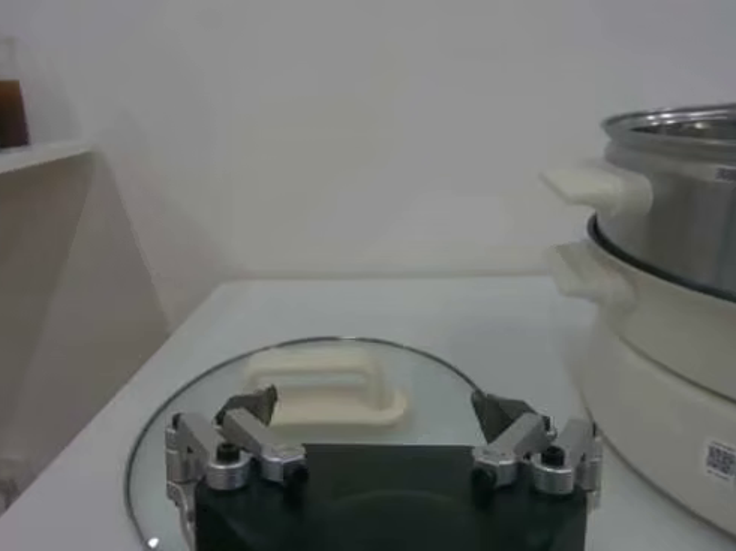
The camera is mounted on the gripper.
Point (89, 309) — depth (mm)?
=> 762 mm
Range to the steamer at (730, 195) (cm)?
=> 23.0 cm
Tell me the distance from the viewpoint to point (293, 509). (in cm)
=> 13.1 cm
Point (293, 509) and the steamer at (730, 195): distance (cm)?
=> 23.5 cm
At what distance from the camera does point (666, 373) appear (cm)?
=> 28.9 cm
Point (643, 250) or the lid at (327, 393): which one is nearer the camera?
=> point (643, 250)
